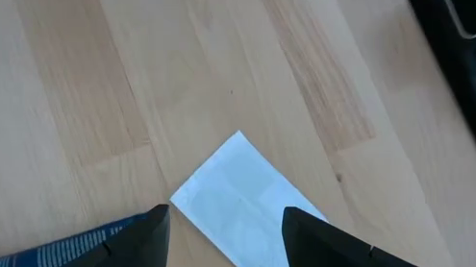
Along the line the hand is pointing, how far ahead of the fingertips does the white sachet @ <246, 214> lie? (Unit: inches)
2.3 in

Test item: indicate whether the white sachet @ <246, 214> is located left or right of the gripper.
right

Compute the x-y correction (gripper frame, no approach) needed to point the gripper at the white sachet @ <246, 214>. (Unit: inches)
right: 0.7 in; down: 1.2 in

